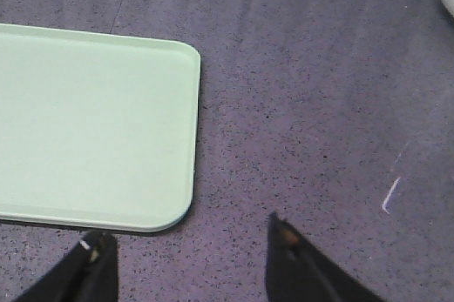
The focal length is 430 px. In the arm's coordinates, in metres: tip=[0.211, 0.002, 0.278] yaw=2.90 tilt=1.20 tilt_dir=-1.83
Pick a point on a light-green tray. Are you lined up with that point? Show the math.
Light-green tray: at (37, 124)
Where the gripper would land if lowered straight down: below the image
Gap right in the image ≈ -0.131 m
Gap up in the image ≈ 0.241 m
Image right, in the arm's axes = (cos(yaw), sin(yaw)) = (cos(2.90), sin(2.90)) = (-0.971, 0.239)
Image up, in the arm's axes = (-sin(yaw), cos(yaw)) = (-0.239, -0.971)
Move = gap right × image right + gap up × image up = -0.131 × (-0.971, 0.239) + 0.241 × (-0.239, -0.971) = (0.070, -0.265) m
New position = tip + move = (0.211, 0.002) + (0.070, -0.265) = (0.281, -0.263) m
Distance to move = √(0.070² + (-0.265)²) = 0.274 m
Lined up (within 0.02 m)? 0.274 ≥ 0.02, so no
